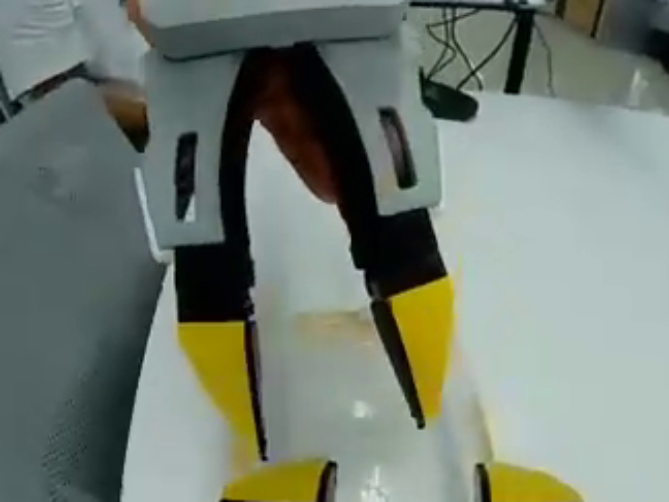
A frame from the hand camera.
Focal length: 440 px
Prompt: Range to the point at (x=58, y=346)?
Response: It's about 24.7 cm away.

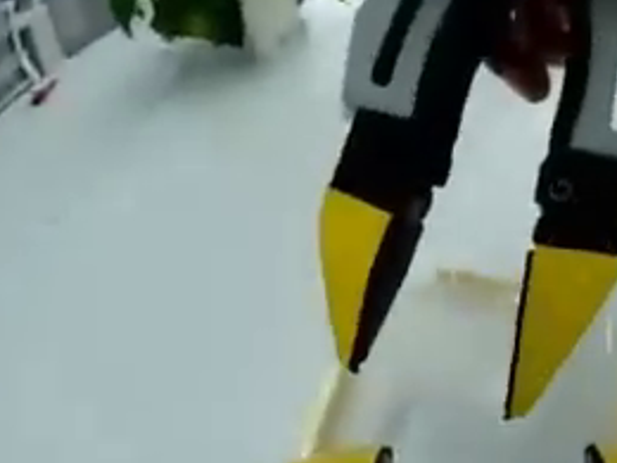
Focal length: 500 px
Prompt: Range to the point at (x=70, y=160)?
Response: It's about 59.9 cm away.

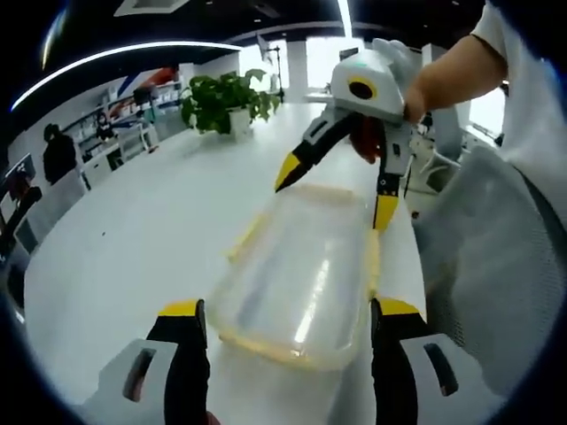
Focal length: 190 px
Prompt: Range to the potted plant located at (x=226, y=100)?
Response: It's about 52.8 cm away.

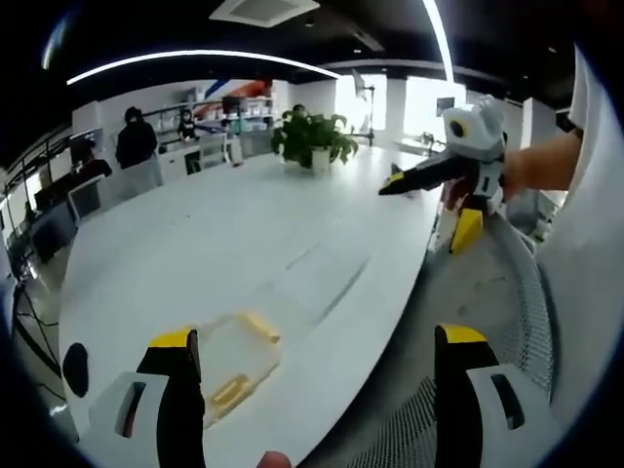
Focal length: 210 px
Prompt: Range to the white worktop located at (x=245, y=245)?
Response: It's about 41.9 cm away.

